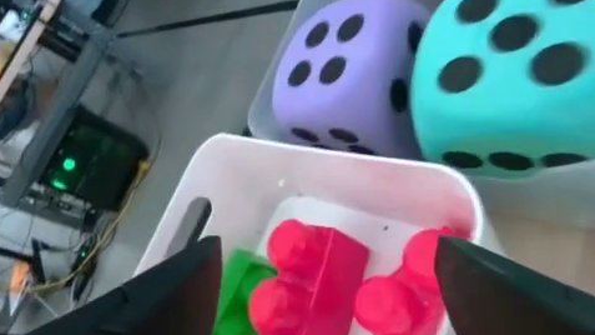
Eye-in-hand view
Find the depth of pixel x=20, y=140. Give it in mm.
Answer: 2513 mm
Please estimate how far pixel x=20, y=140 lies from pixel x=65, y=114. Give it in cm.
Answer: 39.4 cm
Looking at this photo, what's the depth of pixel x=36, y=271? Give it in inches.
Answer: 107.7 in
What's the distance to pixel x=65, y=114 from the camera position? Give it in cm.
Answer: 240.4 cm
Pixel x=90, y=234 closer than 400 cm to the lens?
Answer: yes
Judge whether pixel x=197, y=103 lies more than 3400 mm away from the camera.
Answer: no
